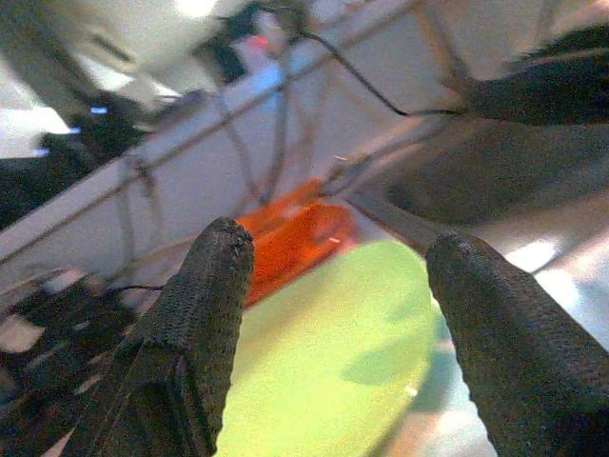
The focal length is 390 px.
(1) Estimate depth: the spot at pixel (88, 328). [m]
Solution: Estimated at 0.567 meters.
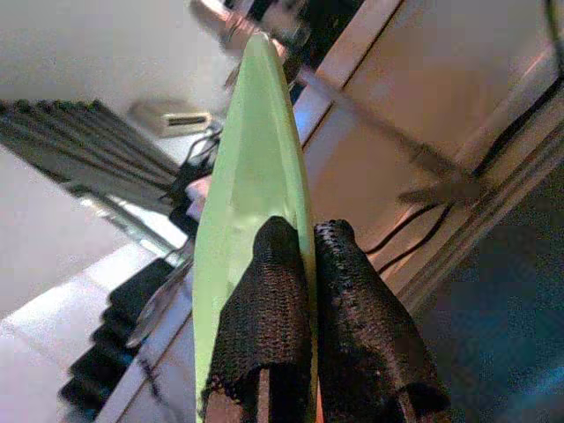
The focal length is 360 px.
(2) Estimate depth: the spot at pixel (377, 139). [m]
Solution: Estimated at 0.425 meters.
